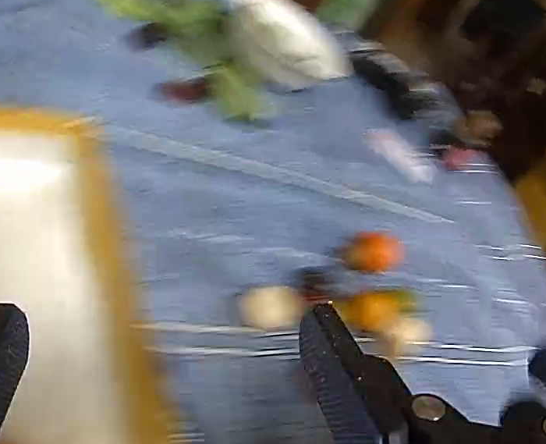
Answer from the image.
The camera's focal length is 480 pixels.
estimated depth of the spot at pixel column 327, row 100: 566 mm
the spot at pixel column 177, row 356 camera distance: 258 mm
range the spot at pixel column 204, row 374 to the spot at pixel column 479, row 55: 3722 mm
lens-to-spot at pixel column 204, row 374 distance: 261 mm
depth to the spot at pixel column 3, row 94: 288 mm
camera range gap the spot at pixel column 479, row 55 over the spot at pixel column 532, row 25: 492 mm
